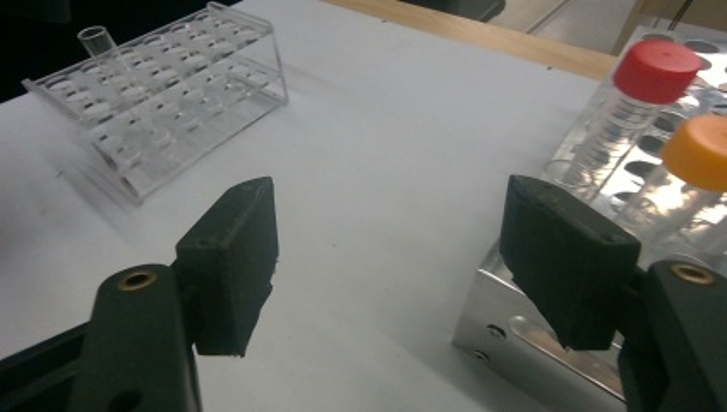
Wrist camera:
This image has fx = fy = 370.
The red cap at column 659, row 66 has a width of 20 millimeters.
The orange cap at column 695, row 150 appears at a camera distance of 99 millimeters.
